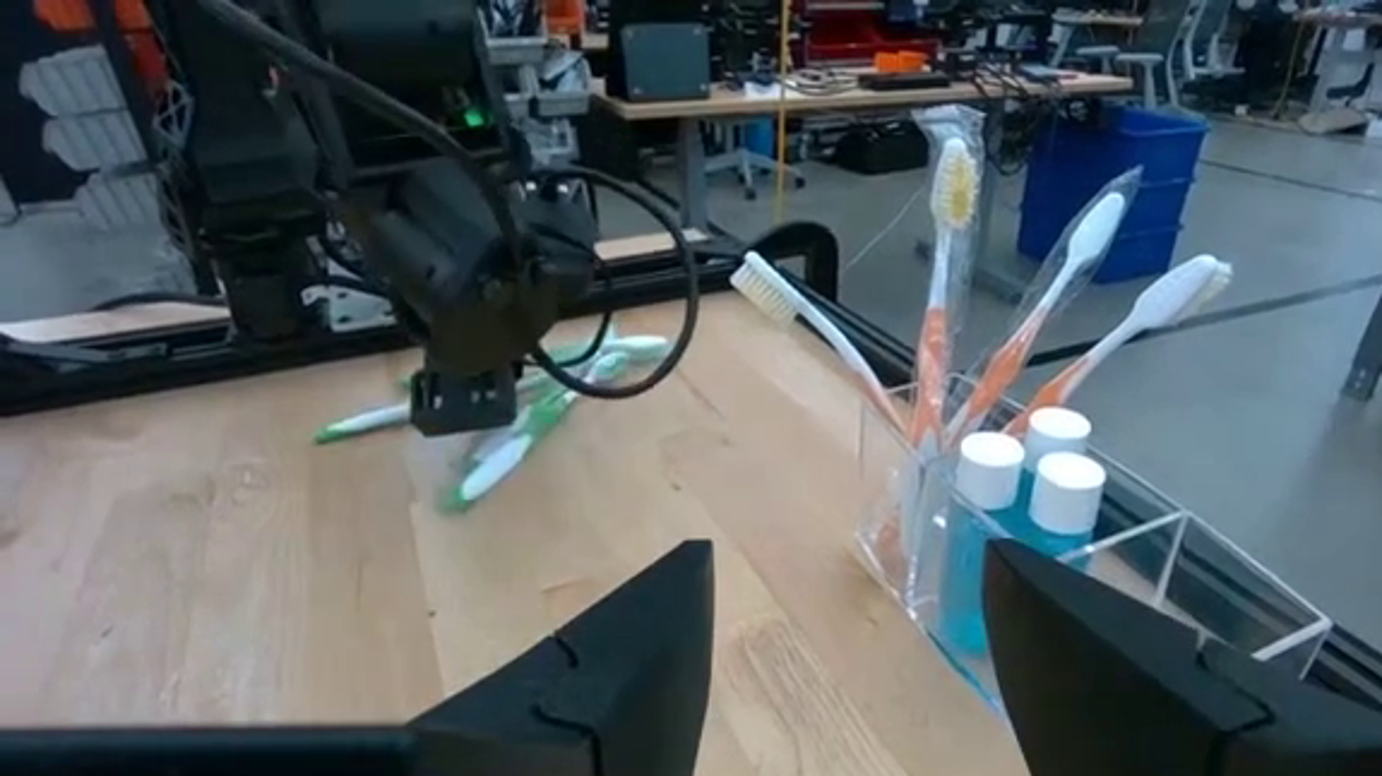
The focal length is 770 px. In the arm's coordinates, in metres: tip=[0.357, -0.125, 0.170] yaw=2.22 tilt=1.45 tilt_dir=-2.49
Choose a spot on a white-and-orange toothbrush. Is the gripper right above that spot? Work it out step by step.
White-and-orange toothbrush: at (1092, 236)
Spot straight below the gripper: below the image
Error right in the image ≈ 0.120 m
Error up in the image ≈ 0.231 m
Image right, in the arm's axes = (cos(yaw), sin(yaw)) = (cos(2.22), sin(2.22)) = (-0.605, 0.797)
Image up, in the arm's axes = (-sin(yaw), cos(yaw)) = (-0.797, -0.605)
Move = error right · image right + error up · image up = 0.120 · (-0.605, 0.797) + 0.231 · (-0.797, -0.605) = (-0.257, -0.044) m
Target = tip + move = (0.357, -0.125) + (-0.257, -0.044) = (0.100, -0.169) m
Distance to move = √((-0.257)² + (-0.044)²) = 0.261 m
Lined up (within 0.02 m)? 0.261 ≥ 0.02, so no
